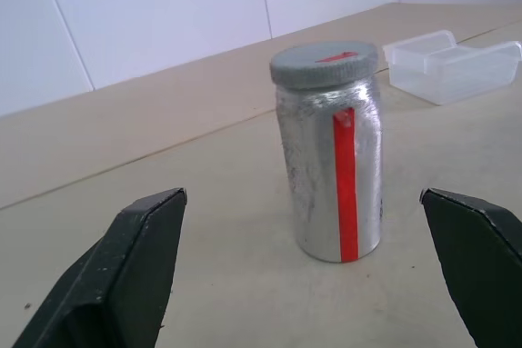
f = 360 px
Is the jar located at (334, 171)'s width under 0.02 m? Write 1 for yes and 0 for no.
0

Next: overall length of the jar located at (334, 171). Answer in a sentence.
It measures roughly 0.111 m.

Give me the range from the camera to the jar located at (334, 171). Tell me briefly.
0.164 m, roughly.

